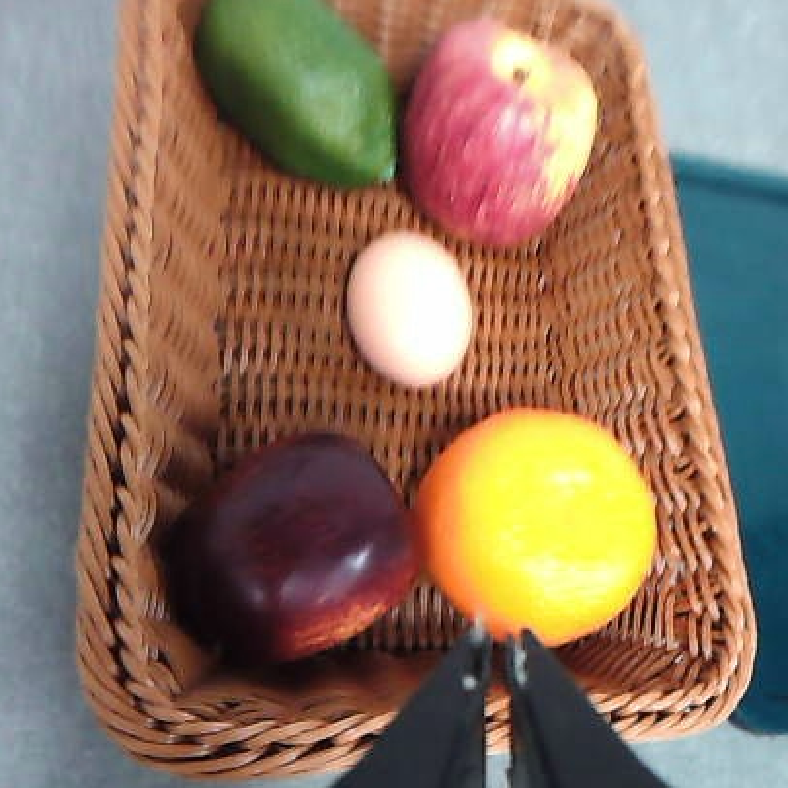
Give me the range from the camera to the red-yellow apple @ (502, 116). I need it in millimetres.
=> around 303 millimetres
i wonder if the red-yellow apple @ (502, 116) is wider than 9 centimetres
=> nope
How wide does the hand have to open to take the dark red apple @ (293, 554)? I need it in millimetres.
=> around 68 millimetres
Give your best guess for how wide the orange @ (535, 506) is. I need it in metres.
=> around 0.073 metres
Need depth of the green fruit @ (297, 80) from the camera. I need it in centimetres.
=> around 30.1 centimetres
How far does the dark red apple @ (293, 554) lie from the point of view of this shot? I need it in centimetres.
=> around 23.2 centimetres
